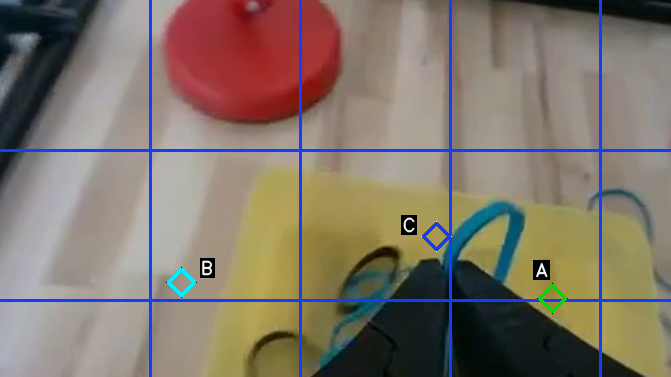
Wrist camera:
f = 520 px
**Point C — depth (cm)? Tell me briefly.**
Approximately 36.7cm.

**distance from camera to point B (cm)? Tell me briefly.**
It's about 36.0cm away.

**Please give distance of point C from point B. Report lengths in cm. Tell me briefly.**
About 17.7cm, straight-line.

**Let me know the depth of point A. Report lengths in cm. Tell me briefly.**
Somewhere near 35.4cm.

